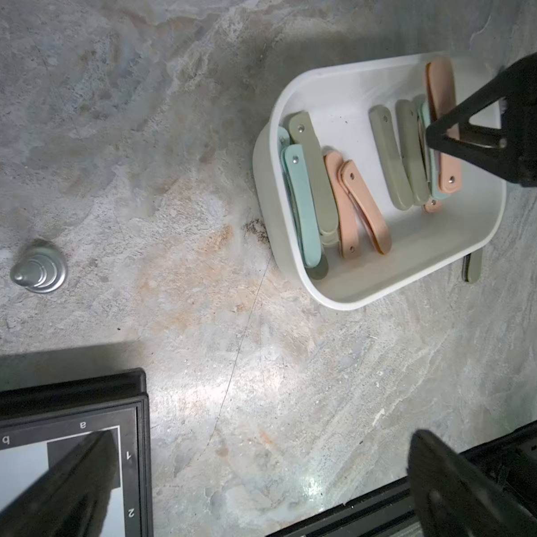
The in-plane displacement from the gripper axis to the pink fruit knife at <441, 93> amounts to 5.9 in right and 3.9 in up.
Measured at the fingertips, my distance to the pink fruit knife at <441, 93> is 11.2 in.
